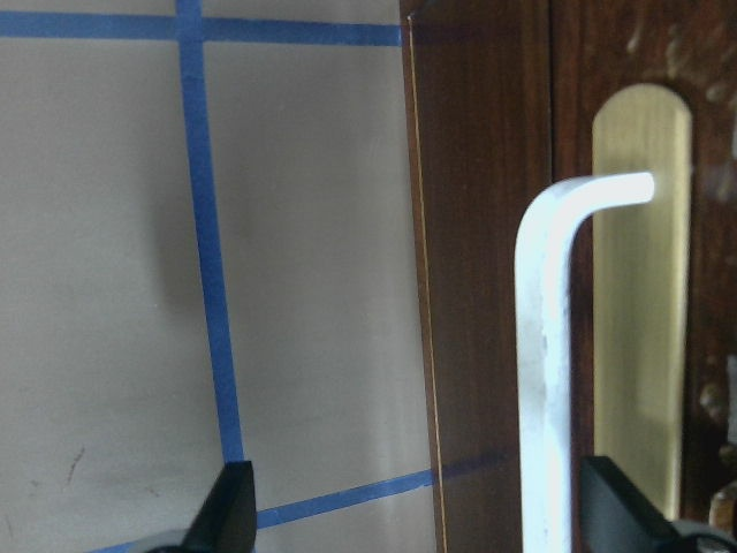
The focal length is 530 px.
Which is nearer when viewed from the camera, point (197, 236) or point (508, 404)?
point (508, 404)

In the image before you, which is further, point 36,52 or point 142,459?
point 142,459

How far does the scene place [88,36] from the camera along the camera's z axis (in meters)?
0.220

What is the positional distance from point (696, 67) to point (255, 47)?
0.185 m

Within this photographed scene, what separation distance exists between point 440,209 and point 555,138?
0.283ft

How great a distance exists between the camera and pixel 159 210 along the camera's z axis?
0.239 meters

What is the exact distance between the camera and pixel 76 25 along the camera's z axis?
0.218 meters

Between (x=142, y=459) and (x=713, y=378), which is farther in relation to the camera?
(x=142, y=459)

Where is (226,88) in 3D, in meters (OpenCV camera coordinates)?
(-0.066, -0.086, 0.241)

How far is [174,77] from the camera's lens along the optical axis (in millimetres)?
233

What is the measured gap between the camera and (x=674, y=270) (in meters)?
0.128

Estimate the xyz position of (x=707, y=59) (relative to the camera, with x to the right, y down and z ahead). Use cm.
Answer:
(7.4, -4.8, 11.7)

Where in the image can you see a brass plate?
(641,289)

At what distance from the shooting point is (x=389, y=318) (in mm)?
284

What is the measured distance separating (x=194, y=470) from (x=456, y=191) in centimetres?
18.3

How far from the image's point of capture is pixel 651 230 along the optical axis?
0.132 m

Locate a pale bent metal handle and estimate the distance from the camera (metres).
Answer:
(542, 345), 0.128 metres

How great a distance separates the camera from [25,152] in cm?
21.9
